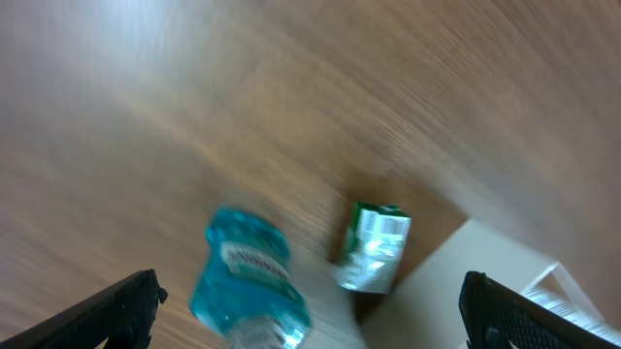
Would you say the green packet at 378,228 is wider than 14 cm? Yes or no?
No.
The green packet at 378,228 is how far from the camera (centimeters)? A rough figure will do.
30 cm.
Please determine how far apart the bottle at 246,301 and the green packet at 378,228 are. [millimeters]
162 mm.
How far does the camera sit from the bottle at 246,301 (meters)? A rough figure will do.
0.17 m.
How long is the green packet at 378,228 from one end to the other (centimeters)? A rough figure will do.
9 cm.
